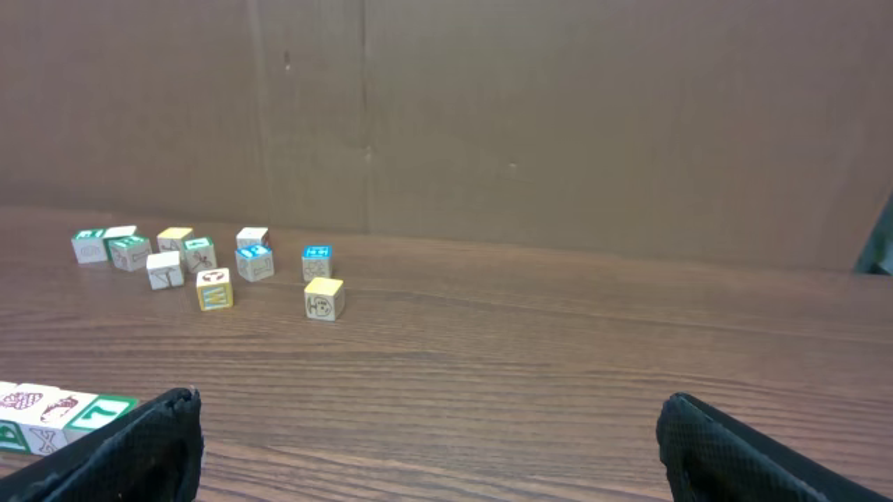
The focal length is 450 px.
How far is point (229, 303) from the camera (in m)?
0.463
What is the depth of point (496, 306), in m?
0.484
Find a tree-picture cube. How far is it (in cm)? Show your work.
Pixel: (256, 255)
Opposite edges: (237, 265), (273, 259)
Apparent size = √((273 − 237)² + (265 − 259)²) = 36 px
Physical size ≈ 3.9 cm
Depth = focal length × physical size / apparent size = 450 × 3.9 / 36 = 48.8 cm
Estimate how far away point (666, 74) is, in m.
0.521
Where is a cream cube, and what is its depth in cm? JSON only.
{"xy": [88, 237], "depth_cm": 52.4}
